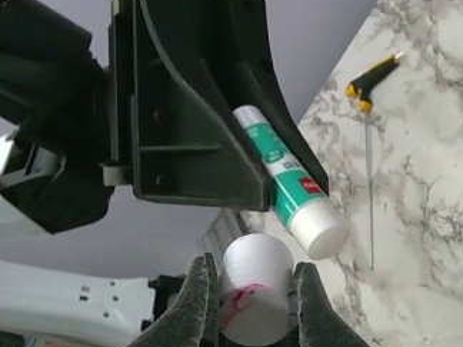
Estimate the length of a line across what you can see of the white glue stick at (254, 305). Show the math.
Actual span: about 2.7 cm
Edges: (252, 346), (259, 235)
Span in pixels = sqrt((259 - 252)^2 + (346 - 235)^2) = 111 px
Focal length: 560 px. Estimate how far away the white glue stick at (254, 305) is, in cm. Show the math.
Distance = focal length * actual span / span in pixels = 560 * 2.7 / 111 = 13.6 cm
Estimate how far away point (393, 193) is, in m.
0.57
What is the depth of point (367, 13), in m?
0.79
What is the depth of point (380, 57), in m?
0.68
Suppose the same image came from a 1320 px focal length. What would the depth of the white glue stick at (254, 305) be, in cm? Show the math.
Distance = focal length * actual span / span in pixels = 1320 * 2.7 / 111 = 32.1 cm
